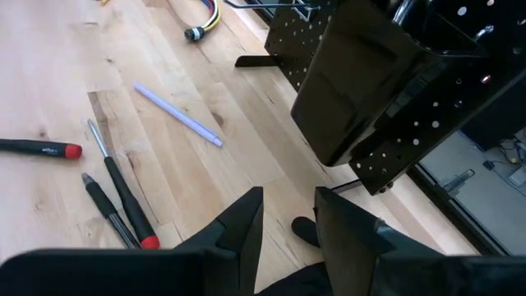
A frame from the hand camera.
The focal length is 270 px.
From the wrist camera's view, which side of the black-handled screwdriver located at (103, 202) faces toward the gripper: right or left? right
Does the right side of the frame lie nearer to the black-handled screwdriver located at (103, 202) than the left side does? no
